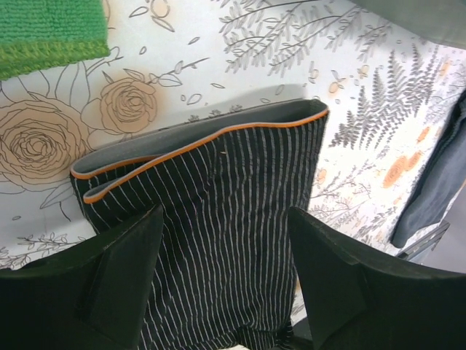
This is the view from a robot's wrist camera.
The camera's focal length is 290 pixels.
Turn this picture through a half turn: is the fabric at pixel 46,33 then on the right or left of it?
right
Which way should the wrist camera pan, left or right, to push the fabric at pixel 46,33 out of the image soonest?
right
